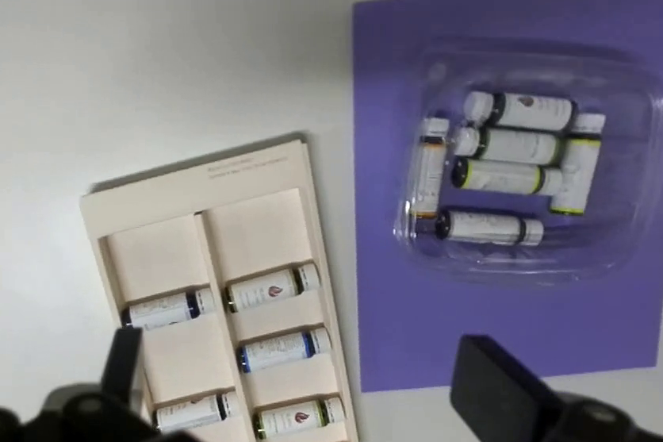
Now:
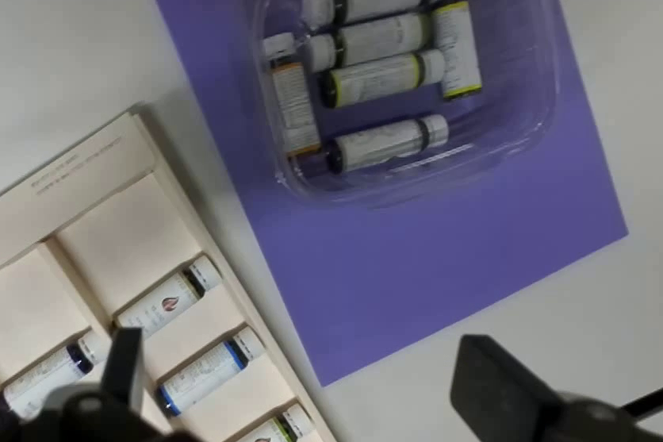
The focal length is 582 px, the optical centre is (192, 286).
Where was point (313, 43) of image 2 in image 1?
[463, 133]
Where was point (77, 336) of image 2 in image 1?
[196, 287]
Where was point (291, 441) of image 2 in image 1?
[323, 423]
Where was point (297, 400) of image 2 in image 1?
[339, 395]
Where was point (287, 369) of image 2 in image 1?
[341, 369]
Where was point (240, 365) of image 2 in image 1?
[308, 354]
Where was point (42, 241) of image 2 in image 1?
[198, 213]
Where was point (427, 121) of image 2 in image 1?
[528, 223]
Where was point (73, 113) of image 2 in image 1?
[255, 122]
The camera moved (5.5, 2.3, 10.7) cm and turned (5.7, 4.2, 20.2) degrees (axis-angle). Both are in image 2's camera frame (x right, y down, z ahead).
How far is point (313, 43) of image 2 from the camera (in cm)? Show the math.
In image 1: (463, 133)
Lens distortion: small
Without the rotation = (463, 133) rotated by (-5.7, -4.2, -20.2) degrees = (352, 124)
Parallax in y = 124 - 43 = 81 px
Pixels from centre = 124 - 286 = -162 px
Depth = (focal length * move down - pixels from centre * move ahead) / parallax = (582 * 2.3 - (-162) * 10.7) / 81 = (1338.6 - (-1733.4)) / 81 = 3072 / 81 = 37.9 cm
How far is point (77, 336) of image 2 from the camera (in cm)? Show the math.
In image 1: (196, 287)
Lens distortion: small
Without the rotation = (196, 287) rotated by (-5.7, -4.2, -20.2) degrees = (164, 350)
Parallax in x = 164 - 77 = 87 px
Pixels from centre = 164 - 192 = -28 px
Depth = (focal length * move right - pixels from centre * move ahead) / parallax = (582 * 5.5 - (-28) * 10.7) / 87 = (3201 - (-299.6)) / 87 = 3500.6 / 87 = 40.2 cm
